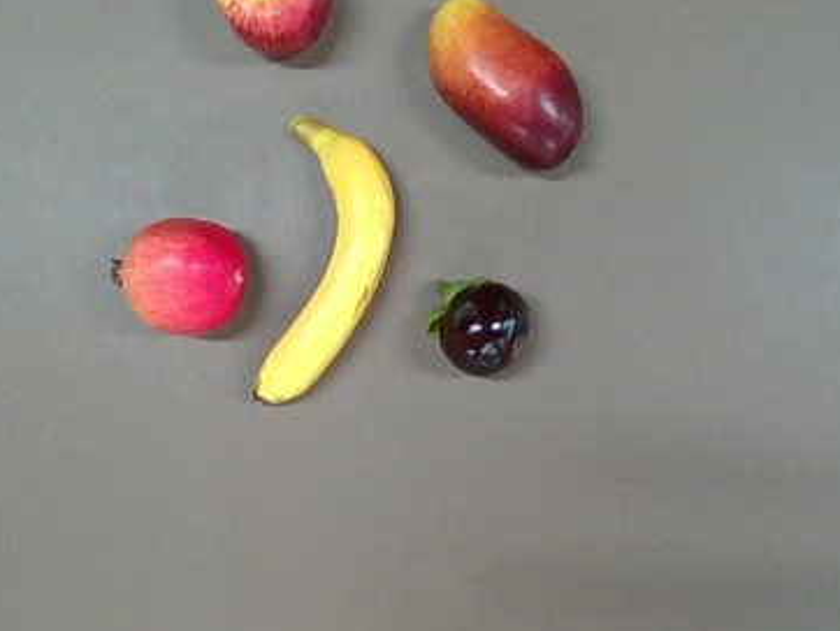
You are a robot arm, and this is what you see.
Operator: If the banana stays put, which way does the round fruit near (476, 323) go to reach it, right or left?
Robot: left
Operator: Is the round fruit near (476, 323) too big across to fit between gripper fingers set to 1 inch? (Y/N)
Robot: Y
